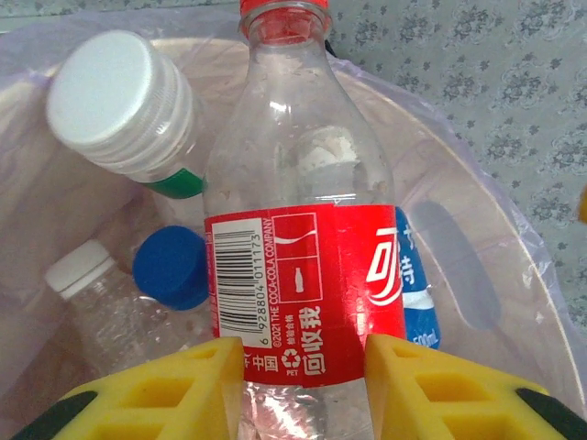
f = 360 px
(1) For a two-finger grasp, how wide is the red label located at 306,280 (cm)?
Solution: About 5.5cm.
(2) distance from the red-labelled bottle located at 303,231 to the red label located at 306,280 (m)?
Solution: About 0.012m.
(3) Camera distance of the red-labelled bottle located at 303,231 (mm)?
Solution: About 92mm.
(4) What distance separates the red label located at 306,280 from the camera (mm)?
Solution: About 92mm.
